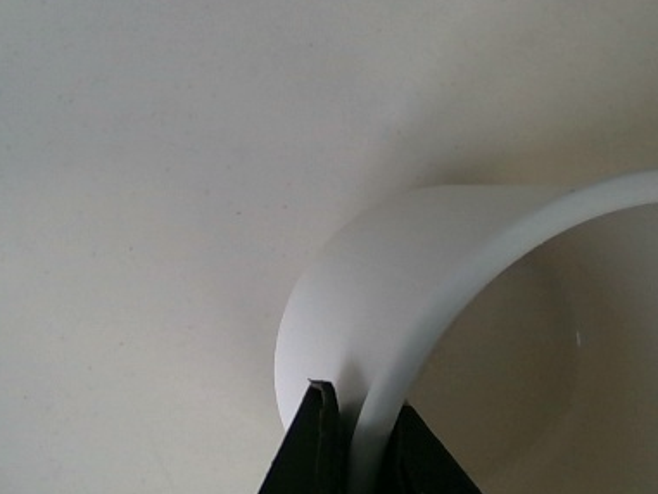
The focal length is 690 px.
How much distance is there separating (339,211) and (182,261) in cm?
4.5

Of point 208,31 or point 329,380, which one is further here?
point 208,31

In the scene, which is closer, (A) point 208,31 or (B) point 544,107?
(A) point 208,31

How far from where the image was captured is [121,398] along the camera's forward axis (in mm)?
180

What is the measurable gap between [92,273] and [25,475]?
0.186 ft

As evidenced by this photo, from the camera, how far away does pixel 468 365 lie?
0.589 ft

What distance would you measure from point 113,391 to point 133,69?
8.5 centimetres

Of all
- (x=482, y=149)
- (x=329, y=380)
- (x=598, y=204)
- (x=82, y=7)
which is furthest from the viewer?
(x=482, y=149)

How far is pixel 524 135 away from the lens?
0.658 ft

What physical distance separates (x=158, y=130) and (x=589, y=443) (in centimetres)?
13.3

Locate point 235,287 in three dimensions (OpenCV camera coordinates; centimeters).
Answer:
(-2.5, 1.1, 18.6)

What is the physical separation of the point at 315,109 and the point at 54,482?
0.12 metres

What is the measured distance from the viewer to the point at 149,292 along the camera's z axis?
0.593ft

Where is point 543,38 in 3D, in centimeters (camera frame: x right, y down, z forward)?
(6.0, -5.9, 20.1)

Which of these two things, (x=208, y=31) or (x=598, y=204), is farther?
(x=208, y=31)

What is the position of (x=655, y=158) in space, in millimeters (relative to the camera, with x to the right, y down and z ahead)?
(96, -26, 210)

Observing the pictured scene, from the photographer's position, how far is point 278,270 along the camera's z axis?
0.616 ft

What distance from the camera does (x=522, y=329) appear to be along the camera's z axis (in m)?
0.18

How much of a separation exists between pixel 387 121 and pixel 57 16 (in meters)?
0.09

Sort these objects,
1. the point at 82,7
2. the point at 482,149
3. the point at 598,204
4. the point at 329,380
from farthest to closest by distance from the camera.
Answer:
1. the point at 482,149
2. the point at 82,7
3. the point at 329,380
4. the point at 598,204

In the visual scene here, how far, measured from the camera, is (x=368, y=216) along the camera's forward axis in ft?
0.62

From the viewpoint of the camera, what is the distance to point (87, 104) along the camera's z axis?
0.18 metres

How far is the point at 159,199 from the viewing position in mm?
180
